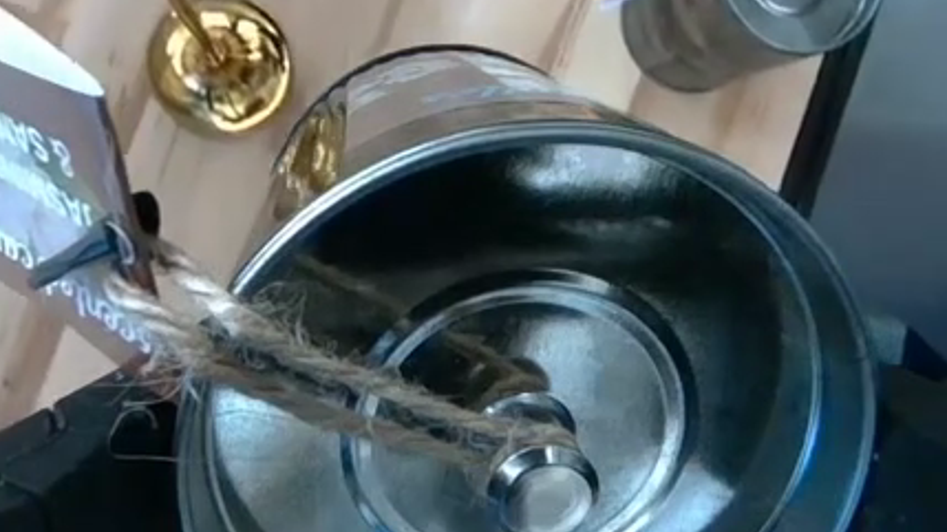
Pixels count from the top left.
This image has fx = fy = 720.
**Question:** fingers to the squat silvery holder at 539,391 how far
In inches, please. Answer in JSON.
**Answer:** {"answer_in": 1.3}

